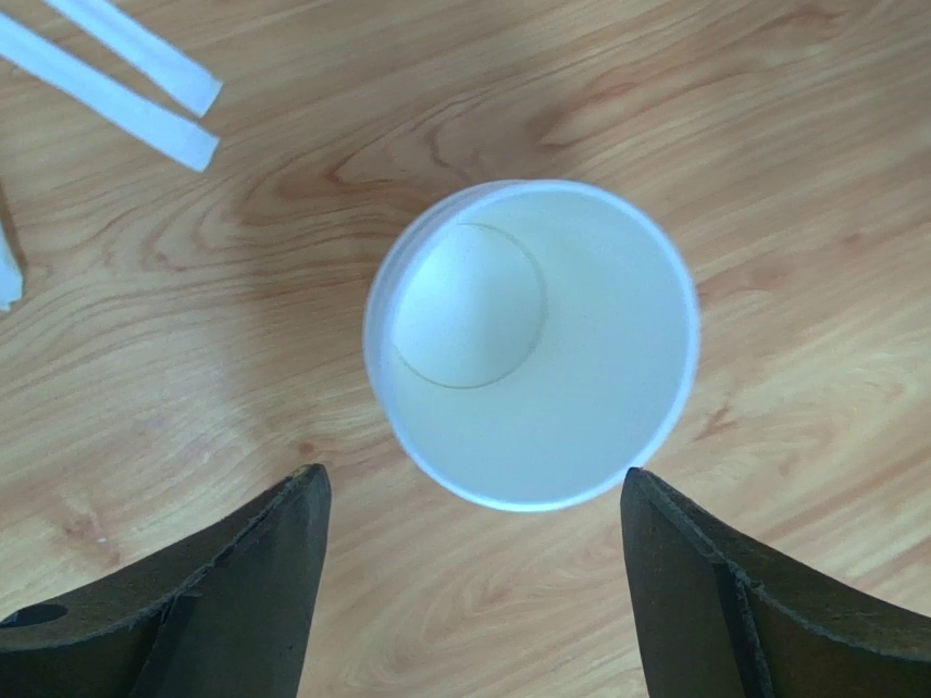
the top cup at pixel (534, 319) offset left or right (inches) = 0.9 to the right
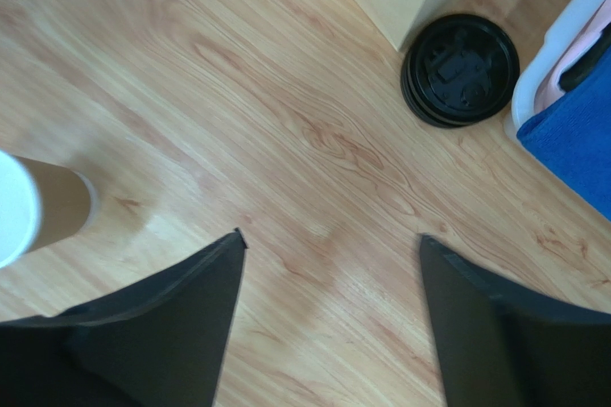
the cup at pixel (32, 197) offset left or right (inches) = 7.9 to the left
